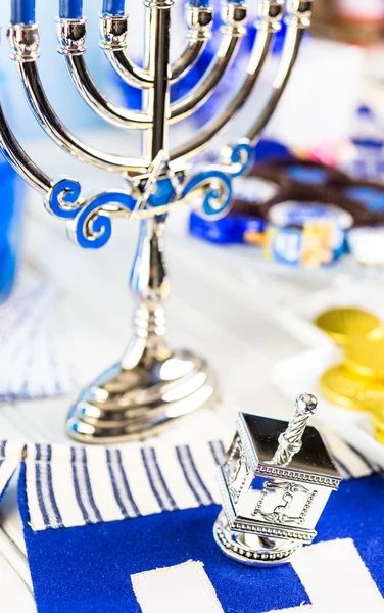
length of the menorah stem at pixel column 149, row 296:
0.076 m
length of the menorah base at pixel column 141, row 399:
0.080 m
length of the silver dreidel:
0.079 m
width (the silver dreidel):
0.049 m
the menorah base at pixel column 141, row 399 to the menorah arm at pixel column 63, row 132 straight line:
0.147 m
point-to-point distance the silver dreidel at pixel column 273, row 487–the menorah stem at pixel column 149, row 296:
0.143 m
